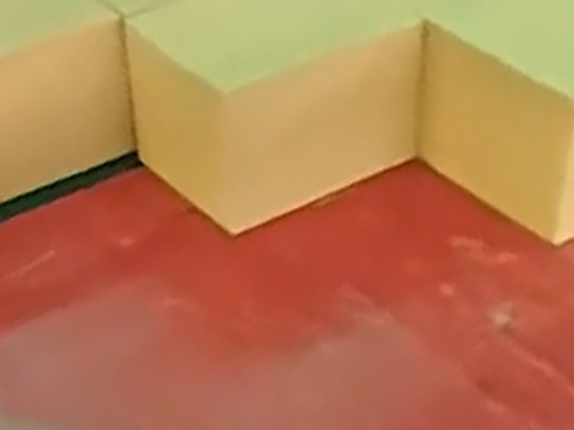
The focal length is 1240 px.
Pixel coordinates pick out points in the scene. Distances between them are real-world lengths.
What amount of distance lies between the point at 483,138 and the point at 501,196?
1.60 inches

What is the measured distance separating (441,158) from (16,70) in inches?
10.69

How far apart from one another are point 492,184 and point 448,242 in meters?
0.046

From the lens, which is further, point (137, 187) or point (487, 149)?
point (137, 187)

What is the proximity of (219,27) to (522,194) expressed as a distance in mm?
219

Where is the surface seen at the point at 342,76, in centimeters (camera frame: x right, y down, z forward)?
(3.3, -8.4, 76.4)

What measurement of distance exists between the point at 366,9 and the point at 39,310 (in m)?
0.300

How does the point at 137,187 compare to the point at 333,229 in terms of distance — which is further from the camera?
the point at 137,187

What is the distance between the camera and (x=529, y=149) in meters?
0.761

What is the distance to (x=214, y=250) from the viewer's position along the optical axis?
0.796m

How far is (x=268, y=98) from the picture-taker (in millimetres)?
742

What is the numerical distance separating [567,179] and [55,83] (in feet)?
1.062

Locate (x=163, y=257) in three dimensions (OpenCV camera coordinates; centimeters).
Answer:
(-7.9, 2.7, 79.1)

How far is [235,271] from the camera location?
0.772 m

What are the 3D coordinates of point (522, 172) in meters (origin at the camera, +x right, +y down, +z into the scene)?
(0.140, -0.025, 0.769)

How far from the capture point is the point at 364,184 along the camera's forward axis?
84.6 centimetres

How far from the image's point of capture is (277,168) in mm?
788

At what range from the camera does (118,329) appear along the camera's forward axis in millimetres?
722

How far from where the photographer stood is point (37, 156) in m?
0.823

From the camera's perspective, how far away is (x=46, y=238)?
79.8 centimetres
